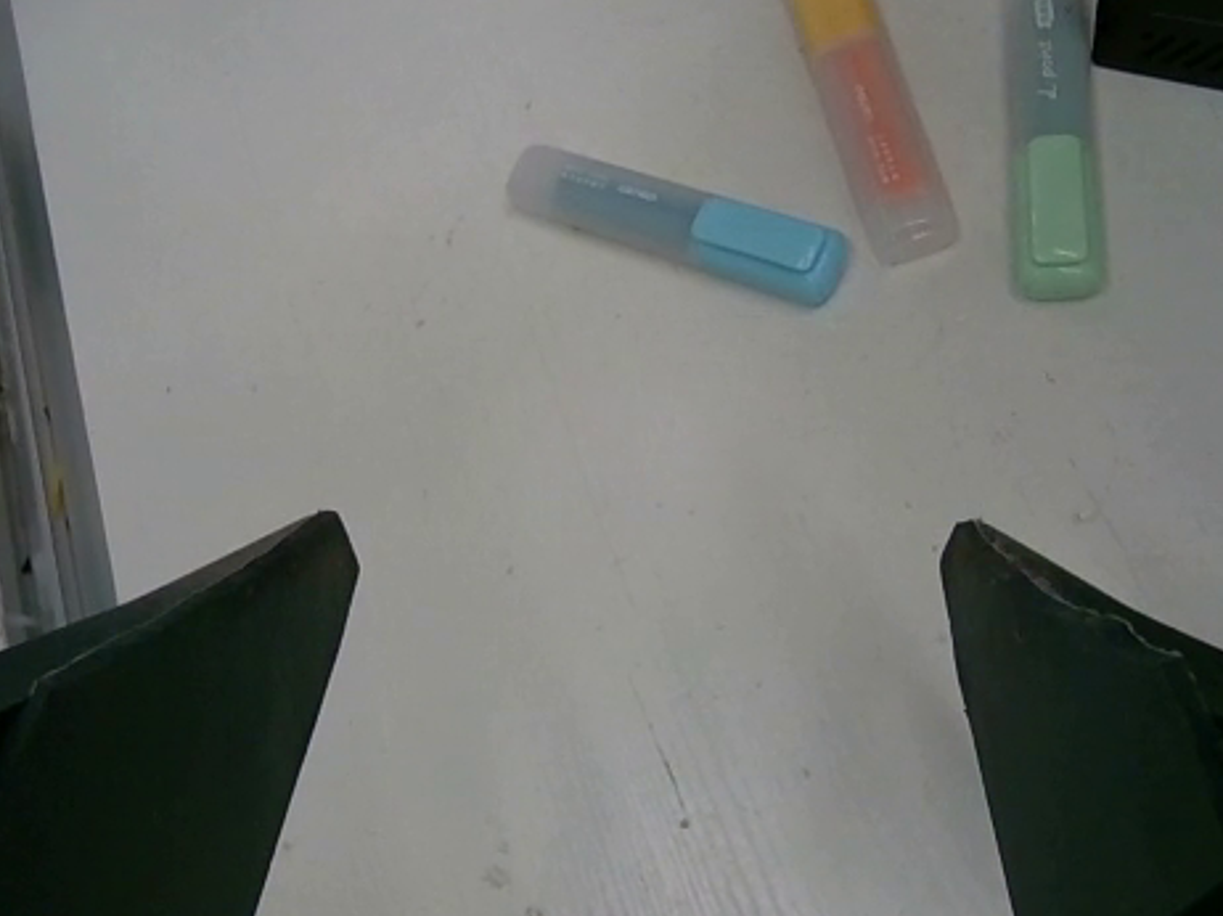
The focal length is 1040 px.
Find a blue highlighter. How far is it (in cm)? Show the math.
Position in the image: (779, 255)
Opposite edges: (666, 257), (689, 189)
Size in the image = √((689 - 666)² + (257 - 189)²) = 72 px
Actual size ≈ 2.2 cm
Distance = focal length × actual size / size in the image = 1040 × 2.2 / 72 = 31.8 cm
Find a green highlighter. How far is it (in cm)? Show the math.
Position in the image: (1054, 183)
Opposite edges: (1011, 124), (1093, 121)
Size in the image = √((1093 - 1011)² + (124 - 121)²) = 82 px
Actual size ≈ 2.3 cm
Distance = focal length × actual size / size in the image = 1040 × 2.3 / 82 = 29.2 cm
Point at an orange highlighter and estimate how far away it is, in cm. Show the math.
Position in the image: (890, 170)
Opposite edges: (827, 113), (904, 85)
Size in the image = √((904 - 827)² + (113 - 85)²) = 82 px
Actual size ≈ 2.5 cm
Distance = focal length × actual size / size in the image = 1040 × 2.5 / 82 = 31.7 cm
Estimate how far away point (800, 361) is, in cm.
30.9
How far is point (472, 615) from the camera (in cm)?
31.1
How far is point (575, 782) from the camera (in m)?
0.285
